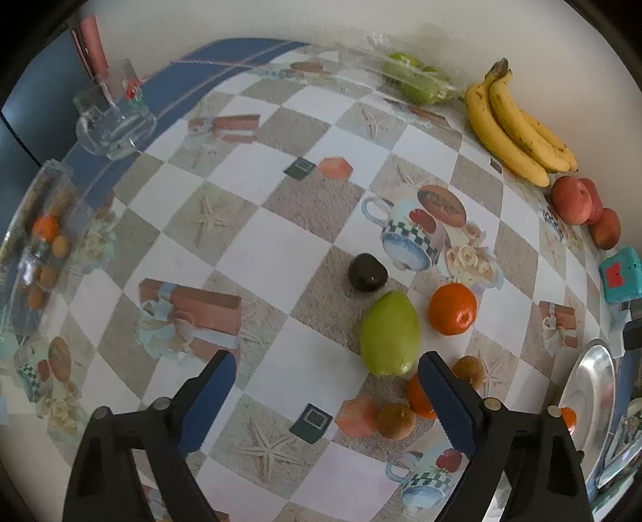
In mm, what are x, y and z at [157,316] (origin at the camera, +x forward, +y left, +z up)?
(157, 129, -26)

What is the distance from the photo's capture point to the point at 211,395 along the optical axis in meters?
0.078

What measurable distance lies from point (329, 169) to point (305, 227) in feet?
0.214

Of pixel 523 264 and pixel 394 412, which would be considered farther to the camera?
pixel 523 264

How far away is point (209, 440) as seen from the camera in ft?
0.446

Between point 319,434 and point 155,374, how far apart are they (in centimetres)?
12.9

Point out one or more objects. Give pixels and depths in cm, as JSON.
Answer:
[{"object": "orange", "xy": [452, 308], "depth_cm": 14.9}, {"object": "counter", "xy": [281, 257], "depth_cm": 18.0}, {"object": "dark plum", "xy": [367, 272], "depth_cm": 16.1}, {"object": "green pear", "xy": [389, 333], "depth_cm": 13.5}]

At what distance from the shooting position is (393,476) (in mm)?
136

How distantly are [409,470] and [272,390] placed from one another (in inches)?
4.76

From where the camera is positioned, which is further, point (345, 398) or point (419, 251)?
point (419, 251)

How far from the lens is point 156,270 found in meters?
0.168

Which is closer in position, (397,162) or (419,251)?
(419,251)

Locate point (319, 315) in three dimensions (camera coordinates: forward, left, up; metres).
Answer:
(0.170, 0.004, -0.023)

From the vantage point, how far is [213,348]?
0.510 ft

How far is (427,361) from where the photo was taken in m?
0.095

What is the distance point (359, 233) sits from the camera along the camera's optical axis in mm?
191

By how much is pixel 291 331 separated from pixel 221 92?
31.3 centimetres

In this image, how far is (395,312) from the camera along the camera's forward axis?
142 mm
